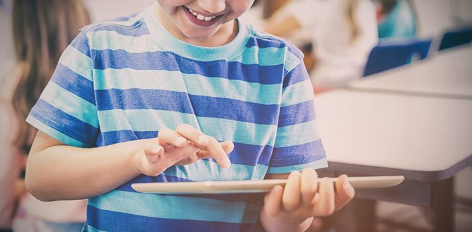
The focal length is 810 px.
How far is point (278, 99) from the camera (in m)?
0.836
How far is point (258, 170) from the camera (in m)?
0.839
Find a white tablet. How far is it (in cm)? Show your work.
Pixel: (252, 185)
Endpoints: (133, 187), (404, 177)
Apparent span = sqrt((404 - 133)**2 + (187 - 177)**2) = 271 px
Actual span ~ 24.0 cm
Depth = focal length * actual span / apparent span = 810 * 24.0 / 271 = 71.7 cm
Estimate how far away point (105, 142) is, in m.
0.804
